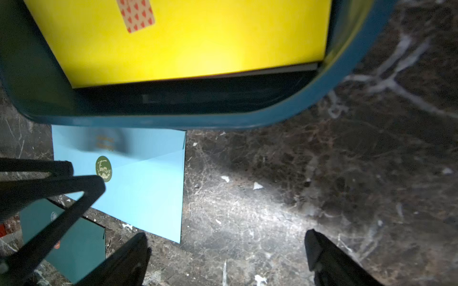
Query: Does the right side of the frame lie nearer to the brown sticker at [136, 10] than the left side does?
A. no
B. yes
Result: A
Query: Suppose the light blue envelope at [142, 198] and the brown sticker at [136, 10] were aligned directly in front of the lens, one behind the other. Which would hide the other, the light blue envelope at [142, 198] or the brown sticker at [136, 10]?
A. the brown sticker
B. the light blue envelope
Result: A
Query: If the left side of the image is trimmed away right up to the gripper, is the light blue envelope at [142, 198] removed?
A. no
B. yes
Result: B
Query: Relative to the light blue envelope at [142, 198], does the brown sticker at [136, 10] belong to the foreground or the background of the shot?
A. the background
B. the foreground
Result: B
